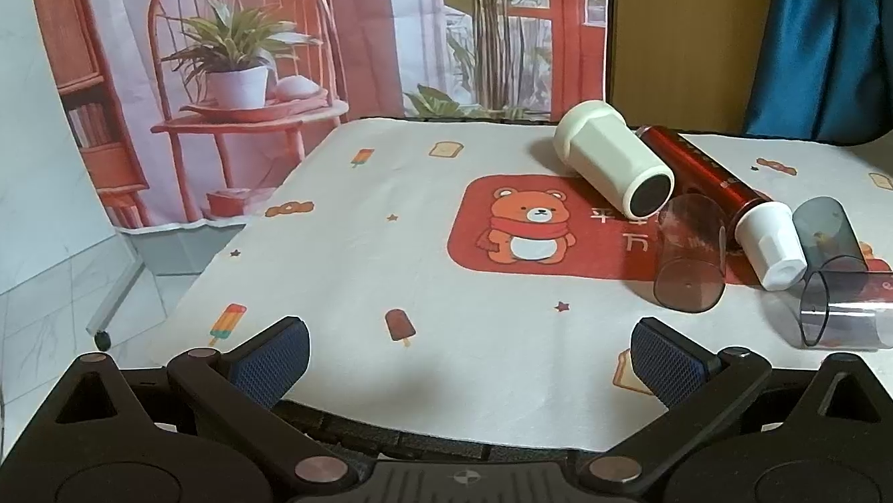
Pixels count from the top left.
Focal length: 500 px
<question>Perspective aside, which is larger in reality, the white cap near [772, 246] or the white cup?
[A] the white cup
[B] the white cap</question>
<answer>[A]</answer>
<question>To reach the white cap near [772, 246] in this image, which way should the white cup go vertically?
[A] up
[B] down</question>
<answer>[B]</answer>
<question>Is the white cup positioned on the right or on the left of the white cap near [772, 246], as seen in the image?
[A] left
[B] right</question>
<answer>[A]</answer>
